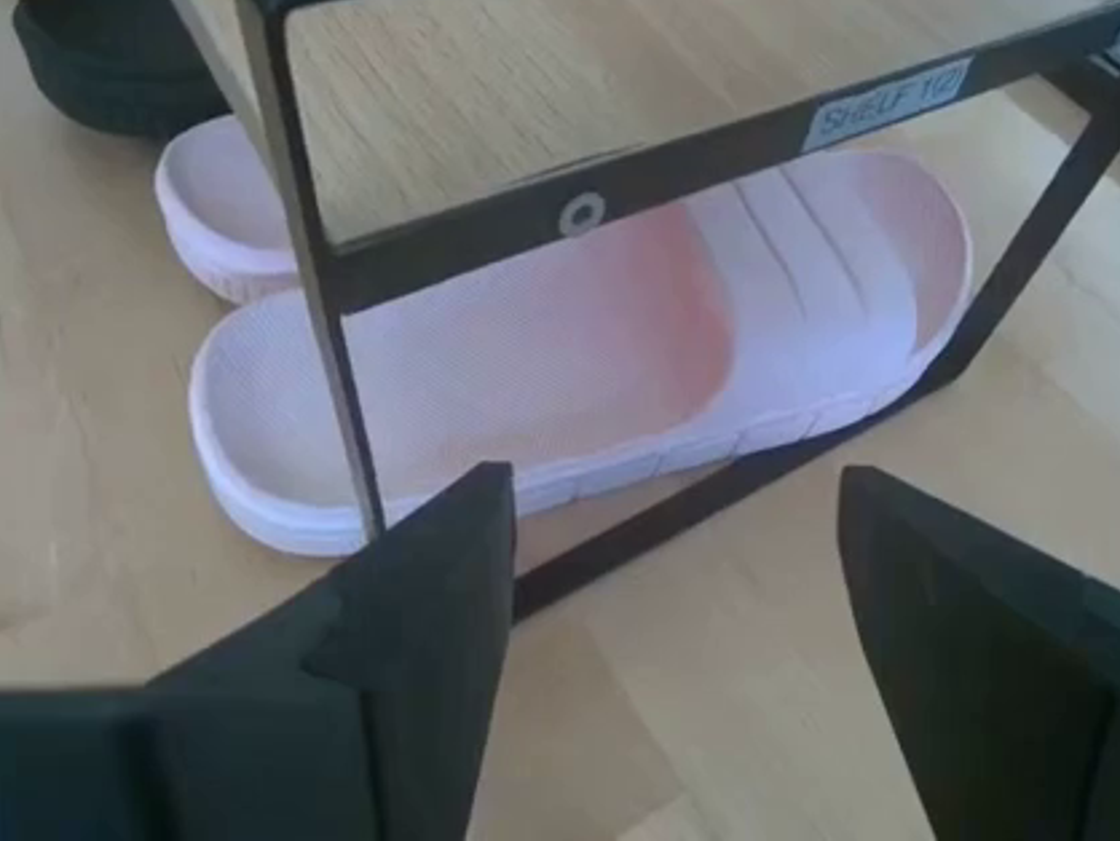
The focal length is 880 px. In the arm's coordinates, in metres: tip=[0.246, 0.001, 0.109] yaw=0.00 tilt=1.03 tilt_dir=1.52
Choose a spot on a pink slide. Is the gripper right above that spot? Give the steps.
Pink slide: pixel (593, 346)
Spot straight below the gripper: (613, 763)
Error right in the picture ~ -0.007 m
Error up in the picture ~ 0.111 m
Picture right, in the arm's axes = (cos(yaw), sin(yaw)) = (cos(0.00), sin(0.00)) = (1.000, 0.000)
Picture up, in the arm's axes = (-sin(yaw), cos(yaw)) = (0.000, 1.000)
Move = error right * picture right + error up * picture up = -0.007 * (1.000, 0.000) + 0.111 * (0.000, 1.000) = (-0.007, 0.111) m
Target = tip + move = (0.246, 0.001) + (-0.007, 0.111) = (0.239, 0.112) m
Distance to move = sqrt((-0.007)**2 + 0.111**2) = 0.111 m
Lined up (within 0.02 m)? 0.111 >= 0.02, so no
